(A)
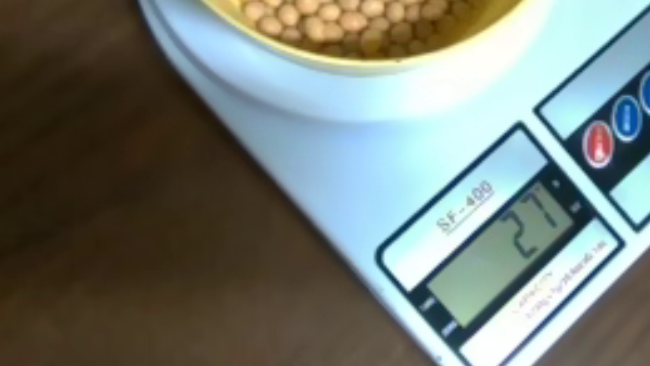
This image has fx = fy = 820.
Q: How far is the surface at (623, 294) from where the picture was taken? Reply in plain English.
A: I'd estimate 27.6 cm.
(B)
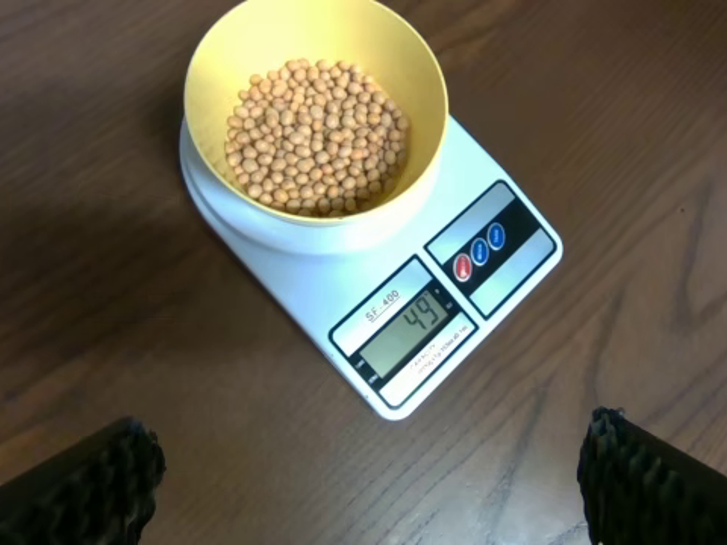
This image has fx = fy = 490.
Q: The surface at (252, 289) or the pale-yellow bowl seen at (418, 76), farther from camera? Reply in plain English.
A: The surface at (252, 289) is more distant.
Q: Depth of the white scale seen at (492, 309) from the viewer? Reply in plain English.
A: Around 28.0 cm.
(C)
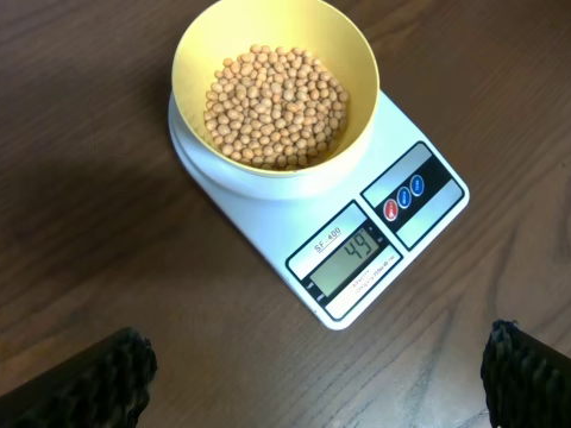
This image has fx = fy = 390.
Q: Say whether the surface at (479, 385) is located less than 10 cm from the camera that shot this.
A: No
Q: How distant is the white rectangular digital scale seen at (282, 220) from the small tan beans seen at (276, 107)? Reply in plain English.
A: ~7.5 cm
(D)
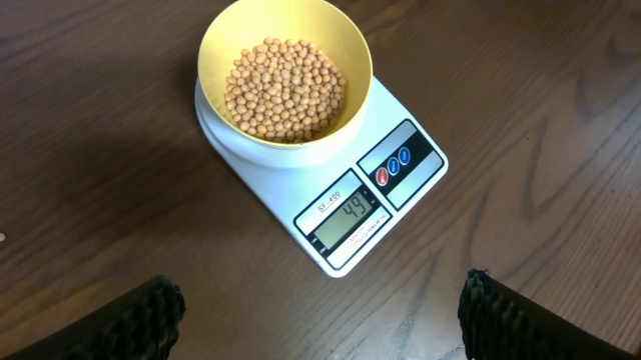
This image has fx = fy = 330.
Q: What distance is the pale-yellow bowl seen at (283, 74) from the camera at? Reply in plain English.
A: About 25.6 cm.
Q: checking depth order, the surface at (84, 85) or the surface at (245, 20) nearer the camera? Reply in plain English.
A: Looks like the surface at (245, 20).
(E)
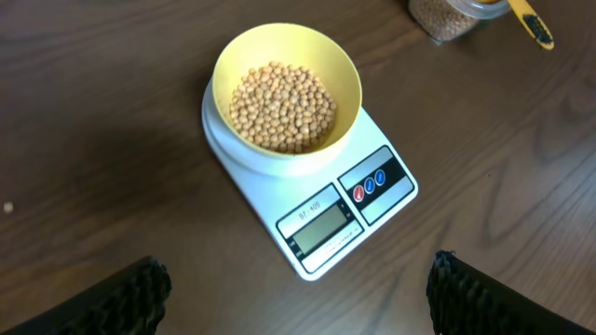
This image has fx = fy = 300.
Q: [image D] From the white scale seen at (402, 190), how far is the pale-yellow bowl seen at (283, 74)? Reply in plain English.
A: approx 13.8 cm
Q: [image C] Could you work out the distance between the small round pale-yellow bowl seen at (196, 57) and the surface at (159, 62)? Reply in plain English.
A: Somewhere around 9.2 cm.
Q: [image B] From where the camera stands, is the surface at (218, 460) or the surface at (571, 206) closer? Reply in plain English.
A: The surface at (218, 460) is nearer.
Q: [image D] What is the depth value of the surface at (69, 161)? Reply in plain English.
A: Roughly 26.6 cm.
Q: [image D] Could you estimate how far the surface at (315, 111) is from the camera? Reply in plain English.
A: Roughly 25.2 cm from the viewpoint.
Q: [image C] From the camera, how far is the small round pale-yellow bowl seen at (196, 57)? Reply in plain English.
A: 24.0 cm.
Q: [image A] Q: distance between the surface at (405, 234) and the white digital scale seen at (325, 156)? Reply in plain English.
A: roughly 3.6 cm
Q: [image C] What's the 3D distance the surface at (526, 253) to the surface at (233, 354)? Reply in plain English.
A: Around 23.9 cm, point to point.
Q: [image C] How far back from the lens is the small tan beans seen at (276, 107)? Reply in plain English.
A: Approximately 25.5 cm.
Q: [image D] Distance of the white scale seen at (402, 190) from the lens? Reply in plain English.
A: The camera is 28.3 cm from the white scale seen at (402, 190).
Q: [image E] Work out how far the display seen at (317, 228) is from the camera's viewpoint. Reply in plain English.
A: Approximately 27.4 cm.
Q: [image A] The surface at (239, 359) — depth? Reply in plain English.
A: Depth: 27.3 cm.
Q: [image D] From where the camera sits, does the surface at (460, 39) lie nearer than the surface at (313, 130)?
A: No
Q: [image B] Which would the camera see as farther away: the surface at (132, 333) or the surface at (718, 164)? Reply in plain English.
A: The surface at (718, 164) is further away.
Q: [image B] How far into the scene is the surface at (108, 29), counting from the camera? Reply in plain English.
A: I'd estimate 31.2 cm.
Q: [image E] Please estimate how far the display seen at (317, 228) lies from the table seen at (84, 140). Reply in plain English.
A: Estimated: 23.0 cm.
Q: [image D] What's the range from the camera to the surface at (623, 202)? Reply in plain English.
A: Roughly 33.6 cm.
